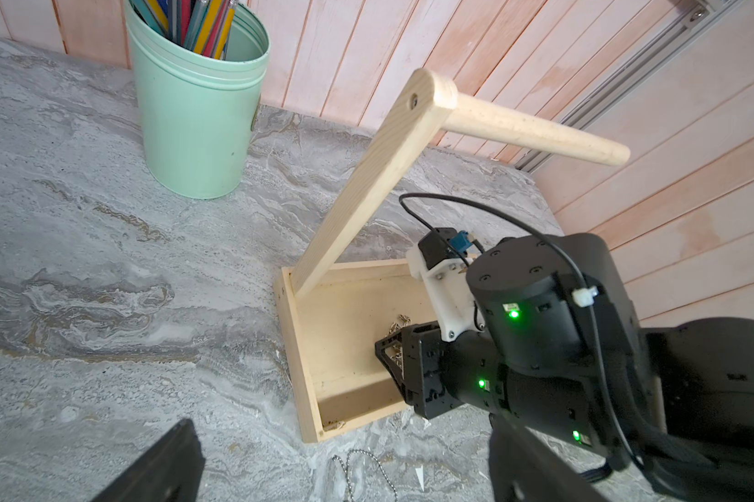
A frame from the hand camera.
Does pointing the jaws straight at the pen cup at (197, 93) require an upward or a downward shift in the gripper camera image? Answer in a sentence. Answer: Go up to aim at the pen cup at (197, 93).
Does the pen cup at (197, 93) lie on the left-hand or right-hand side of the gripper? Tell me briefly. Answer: left
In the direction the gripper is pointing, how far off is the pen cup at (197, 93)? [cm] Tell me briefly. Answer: 21.1 cm in the pointing direction.
